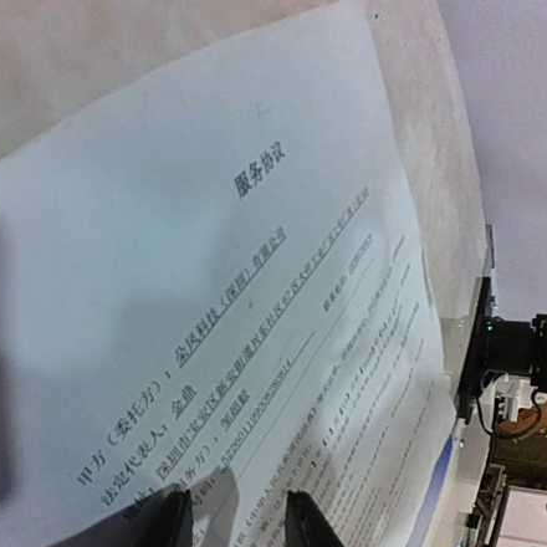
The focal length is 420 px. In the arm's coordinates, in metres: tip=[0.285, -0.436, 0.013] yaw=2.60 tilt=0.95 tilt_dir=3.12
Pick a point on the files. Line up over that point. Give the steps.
Files: at (215, 311)
Going straight down, the gripper lands at: (211, 499)
Offset right in the image ≈ 0.002 m
Offset up in the image ≈ 0.048 m
Image right, in the arm's axes = (cos(yaw), sin(yaw)) = (cos(2.60), sin(2.60)) = (-0.857, 0.516)
Image up, in the arm's axes = (-sin(yaw), cos(yaw)) = (-0.516, -0.857)
Move = offset right × image right + offset up × image up = 0.002 × (-0.857, 0.516) + 0.048 × (-0.516, -0.857) = (-0.026, -0.040) m
New position = tip + move = (0.285, -0.436) + (-0.026, -0.040) = (0.259, -0.476) m
Length of the move = √((-0.026)² + (-0.040)²) = 0.048 m
Lined up already (within 0.02 m)? 0.048 ≥ 0.02, so no
